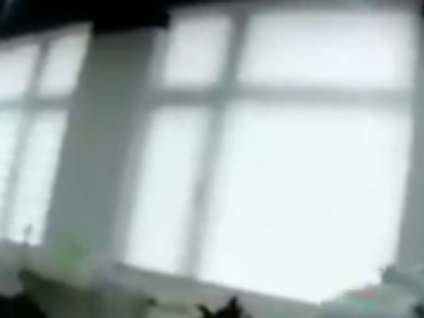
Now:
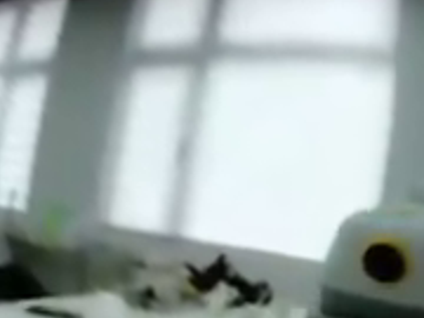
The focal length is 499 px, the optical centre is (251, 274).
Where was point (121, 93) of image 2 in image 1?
[139, 132]
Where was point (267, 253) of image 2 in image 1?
[281, 298]
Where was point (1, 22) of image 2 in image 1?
[23, 57]
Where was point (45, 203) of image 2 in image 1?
[61, 240]
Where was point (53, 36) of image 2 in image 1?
[73, 73]
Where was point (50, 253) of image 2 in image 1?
[63, 289]
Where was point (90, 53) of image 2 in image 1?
[110, 91]
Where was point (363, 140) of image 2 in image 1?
[380, 184]
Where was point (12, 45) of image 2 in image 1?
[34, 81]
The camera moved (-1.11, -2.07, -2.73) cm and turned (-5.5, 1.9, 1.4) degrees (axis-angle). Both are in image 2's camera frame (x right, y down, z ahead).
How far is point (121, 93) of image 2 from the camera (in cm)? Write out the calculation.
Same point in image 1: (139, 132)
Lens distortion: too large to triangulate
Estimated depth ≈ 285.9 cm
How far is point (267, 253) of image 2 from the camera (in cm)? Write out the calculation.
Same point in image 1: (281, 298)
Lens distortion: small
Corrected for the turn = (281, 298) rotated by (5.5, -1.9, -1.4) degrees = (264, 250)
Shift in x = 264 - 267 = -3 px, too small to triangulate
Estimated depth ≈ 262.6 cm
